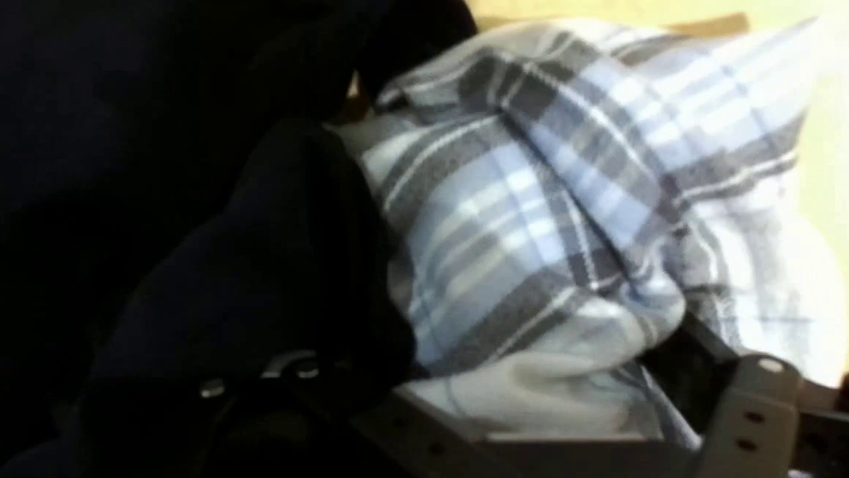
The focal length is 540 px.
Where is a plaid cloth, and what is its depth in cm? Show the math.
Pixel: (573, 153)
Endpoints: (402, 256), (794, 212)
Apparent size = √((794 - 402)² + (256 - 212)²) = 394 px
Physical size ≈ 9.3 cm
Distance from the camera = focal length · physical size / apparent size = 540 · 9.3 / 394 = 12.7 cm
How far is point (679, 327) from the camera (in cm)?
12.2
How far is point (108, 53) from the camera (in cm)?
15.8
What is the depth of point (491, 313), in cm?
12.7
